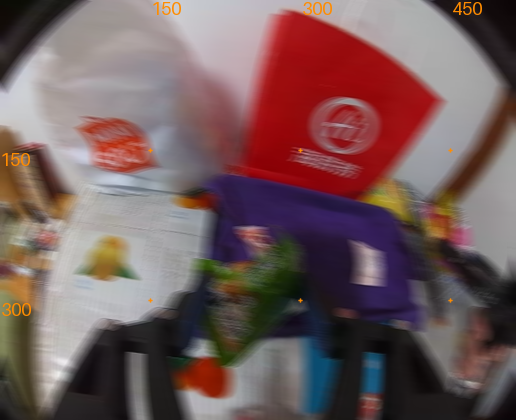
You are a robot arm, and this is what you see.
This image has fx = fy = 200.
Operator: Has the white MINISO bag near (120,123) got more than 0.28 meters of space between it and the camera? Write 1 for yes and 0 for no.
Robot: 0
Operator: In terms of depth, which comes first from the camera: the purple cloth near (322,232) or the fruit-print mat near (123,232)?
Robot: The fruit-print mat
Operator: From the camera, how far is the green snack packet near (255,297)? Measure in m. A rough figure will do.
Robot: 0.10 meters
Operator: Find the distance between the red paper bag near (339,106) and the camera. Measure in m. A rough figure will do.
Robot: 0.19 meters
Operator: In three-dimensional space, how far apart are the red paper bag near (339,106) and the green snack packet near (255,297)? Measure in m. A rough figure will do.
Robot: 0.22 meters
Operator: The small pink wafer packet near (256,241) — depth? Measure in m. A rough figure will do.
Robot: 0.26 meters
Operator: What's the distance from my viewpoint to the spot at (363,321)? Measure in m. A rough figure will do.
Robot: 0.07 meters
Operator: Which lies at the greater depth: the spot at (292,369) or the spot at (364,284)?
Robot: The spot at (364,284)
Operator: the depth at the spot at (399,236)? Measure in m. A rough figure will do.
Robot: 0.29 meters
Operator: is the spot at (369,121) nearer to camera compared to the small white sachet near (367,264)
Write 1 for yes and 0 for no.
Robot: 1
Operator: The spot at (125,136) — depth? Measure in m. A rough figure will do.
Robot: 0.17 meters
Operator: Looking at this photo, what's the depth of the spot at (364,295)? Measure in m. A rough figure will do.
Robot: 0.25 meters
